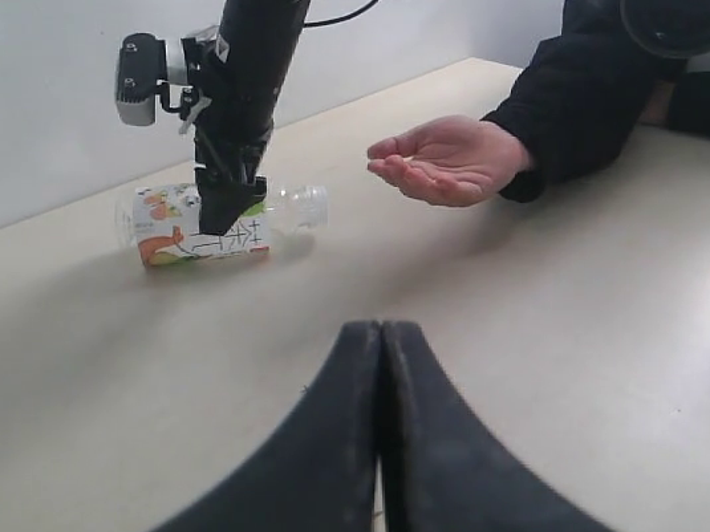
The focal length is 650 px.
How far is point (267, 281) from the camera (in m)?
0.564
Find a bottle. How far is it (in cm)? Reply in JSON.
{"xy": [157, 219], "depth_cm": 54.9}
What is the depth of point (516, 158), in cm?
57.7
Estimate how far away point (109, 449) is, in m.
0.413
